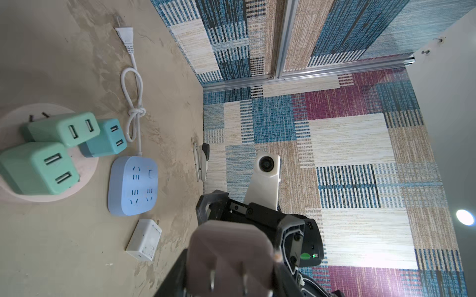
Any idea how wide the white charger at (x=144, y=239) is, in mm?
roughly 55 mm
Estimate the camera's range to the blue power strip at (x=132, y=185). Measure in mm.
293 mm from the camera.
